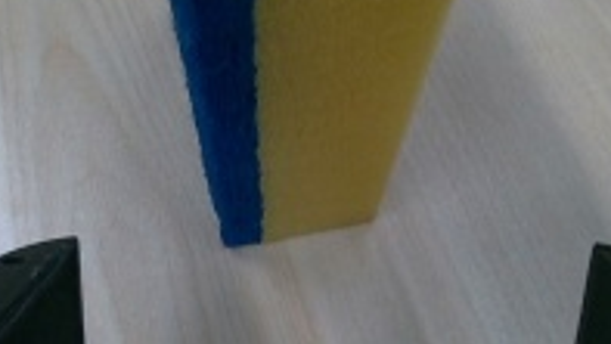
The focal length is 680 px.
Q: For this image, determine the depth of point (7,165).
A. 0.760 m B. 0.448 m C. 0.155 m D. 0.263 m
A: C
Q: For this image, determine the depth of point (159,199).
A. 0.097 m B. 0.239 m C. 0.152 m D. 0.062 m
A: C
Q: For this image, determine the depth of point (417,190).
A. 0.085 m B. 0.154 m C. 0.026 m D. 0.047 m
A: B
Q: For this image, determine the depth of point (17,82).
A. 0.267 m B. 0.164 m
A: B
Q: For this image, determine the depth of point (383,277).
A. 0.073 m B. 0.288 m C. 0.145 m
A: C
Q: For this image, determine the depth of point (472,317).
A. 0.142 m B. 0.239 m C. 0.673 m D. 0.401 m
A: A
